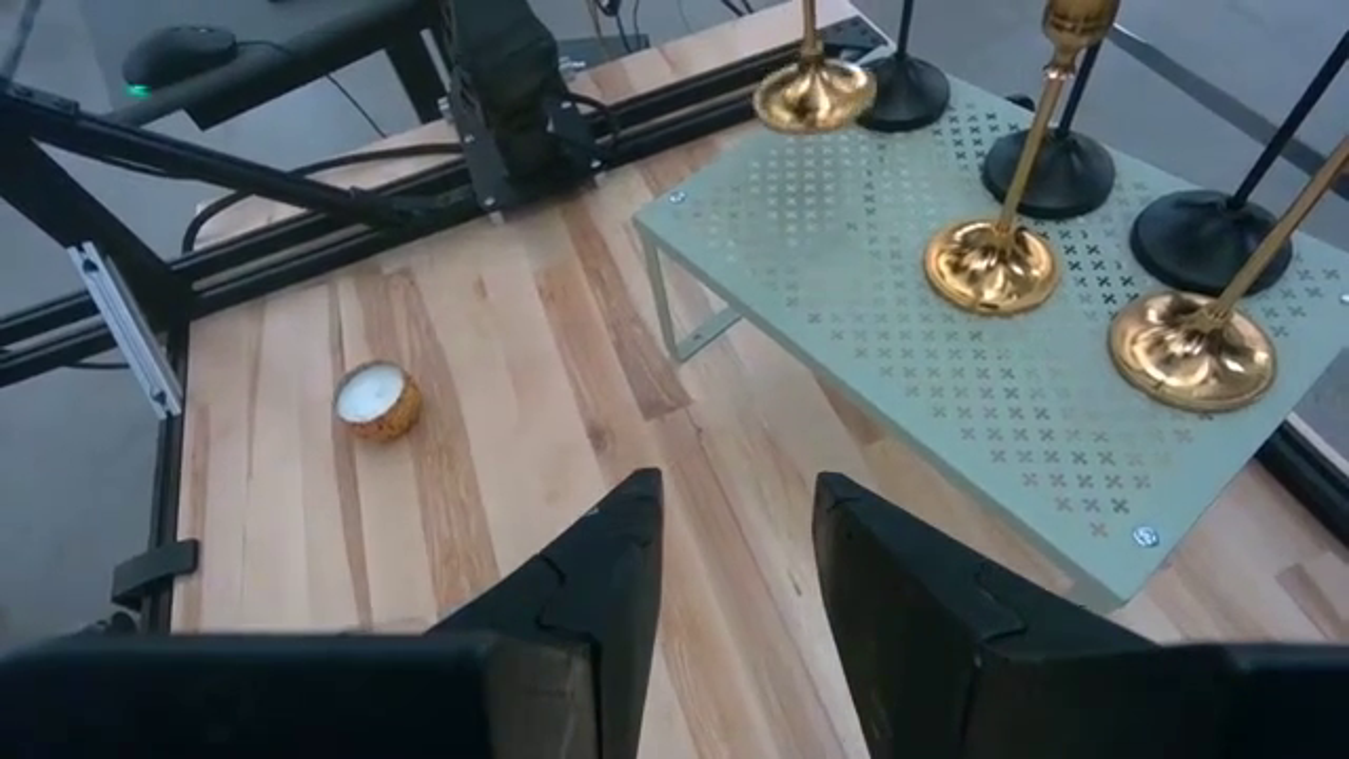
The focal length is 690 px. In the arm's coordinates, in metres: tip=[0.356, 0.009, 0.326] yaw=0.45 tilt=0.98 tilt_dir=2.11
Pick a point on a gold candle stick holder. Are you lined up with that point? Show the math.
Gold candle stick holder: pixel (1191, 348)
Going straight down, the gripper lands: below the picture
Offset right in the picture ≈ 0.202 m
Offset up in the picture ≈ 0.141 m
Picture right, in the arm's axes = (cos(yaw), sin(yaw)) = (cos(0.45), sin(0.45)) = (0.900, 0.435)
Picture up, in the arm's axes = (-sin(yaw), cos(yaw)) = (-0.435, 0.900)
Move = offset right · picture right + offset up · picture up = 0.202 · (0.900, 0.435) + 0.141 · (-0.435, 0.900) = (0.120, 0.215) m
Goal = tip + move = (0.356, 0.009) + (0.120, 0.215) = (0.476, 0.224) m
Distance to move = √(0.120² + 0.215²) = 0.246 m
Lined up (within 0.02 m)? 0.246 ≥ 0.02, so no
